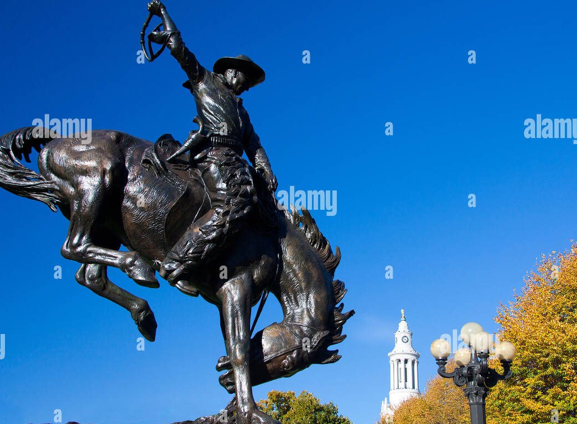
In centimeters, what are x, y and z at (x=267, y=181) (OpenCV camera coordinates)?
(-23, -33, 679)

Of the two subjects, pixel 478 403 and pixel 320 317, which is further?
pixel 478 403

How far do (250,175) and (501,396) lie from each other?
78.9 feet

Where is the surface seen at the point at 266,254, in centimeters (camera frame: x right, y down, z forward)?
(-22, 43, 641)

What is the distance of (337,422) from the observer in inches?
1812

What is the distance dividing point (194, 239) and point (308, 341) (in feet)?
4.96

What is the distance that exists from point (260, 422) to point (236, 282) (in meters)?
1.36

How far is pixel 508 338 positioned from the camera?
87.0 ft

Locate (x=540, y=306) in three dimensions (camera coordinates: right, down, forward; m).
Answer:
(11.03, 4.14, 27.08)

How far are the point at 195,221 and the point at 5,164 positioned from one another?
1976 millimetres

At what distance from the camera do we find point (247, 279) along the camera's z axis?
619 centimetres

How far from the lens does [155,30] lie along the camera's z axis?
21.0ft

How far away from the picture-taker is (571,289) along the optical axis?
26.4 meters

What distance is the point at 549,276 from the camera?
1143 inches

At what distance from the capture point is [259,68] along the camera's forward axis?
6.89 meters

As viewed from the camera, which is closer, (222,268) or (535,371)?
(222,268)

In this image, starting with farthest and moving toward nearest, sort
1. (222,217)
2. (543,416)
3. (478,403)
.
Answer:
(543,416) → (478,403) → (222,217)

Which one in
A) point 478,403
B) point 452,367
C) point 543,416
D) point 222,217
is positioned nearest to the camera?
point 222,217

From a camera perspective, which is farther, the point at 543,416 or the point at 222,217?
the point at 543,416

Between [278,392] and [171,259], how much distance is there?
1576 inches

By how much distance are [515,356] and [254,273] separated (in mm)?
22340

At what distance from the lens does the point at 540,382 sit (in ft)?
81.3

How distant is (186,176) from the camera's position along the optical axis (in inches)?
252
